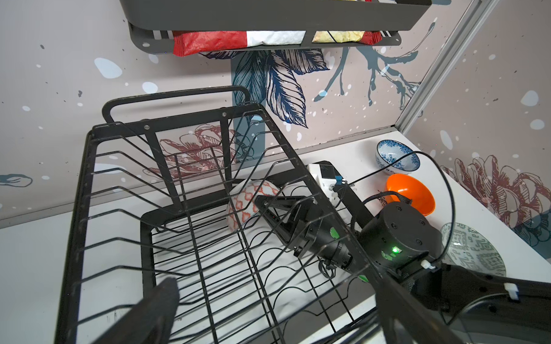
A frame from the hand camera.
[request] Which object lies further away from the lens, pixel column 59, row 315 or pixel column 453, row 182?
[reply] pixel column 453, row 182
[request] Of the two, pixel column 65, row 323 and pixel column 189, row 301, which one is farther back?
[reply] pixel column 189, row 301
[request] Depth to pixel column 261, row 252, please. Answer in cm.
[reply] 39.2 centimetres
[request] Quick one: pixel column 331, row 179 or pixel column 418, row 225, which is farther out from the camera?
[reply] pixel column 331, row 179
